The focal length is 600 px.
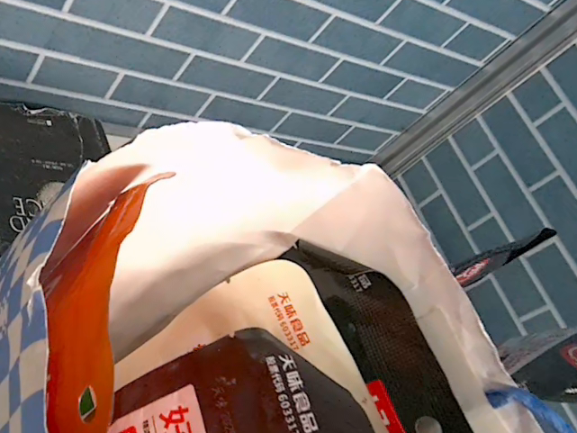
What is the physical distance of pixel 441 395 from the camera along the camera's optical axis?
262 mm

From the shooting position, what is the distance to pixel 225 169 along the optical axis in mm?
231

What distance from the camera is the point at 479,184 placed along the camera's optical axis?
907 millimetres

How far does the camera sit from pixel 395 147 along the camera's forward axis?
0.961m

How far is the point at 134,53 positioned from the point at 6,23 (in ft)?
0.444

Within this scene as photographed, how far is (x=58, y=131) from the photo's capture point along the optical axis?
0.528 meters

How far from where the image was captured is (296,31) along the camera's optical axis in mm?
673

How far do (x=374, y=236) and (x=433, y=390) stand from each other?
60mm

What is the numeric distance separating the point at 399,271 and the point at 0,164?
0.337 meters

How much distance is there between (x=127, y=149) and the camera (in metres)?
0.193

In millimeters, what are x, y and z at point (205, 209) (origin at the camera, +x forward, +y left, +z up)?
(230, 32, 2)

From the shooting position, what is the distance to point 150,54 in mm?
599

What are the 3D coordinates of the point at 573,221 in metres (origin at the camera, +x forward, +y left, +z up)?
(0.843, -0.301, -0.009)

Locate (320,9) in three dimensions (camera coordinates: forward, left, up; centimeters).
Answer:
(66.2, -2.1, 19.2)

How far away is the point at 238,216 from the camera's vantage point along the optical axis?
24.2cm

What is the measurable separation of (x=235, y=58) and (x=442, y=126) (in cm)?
35.8
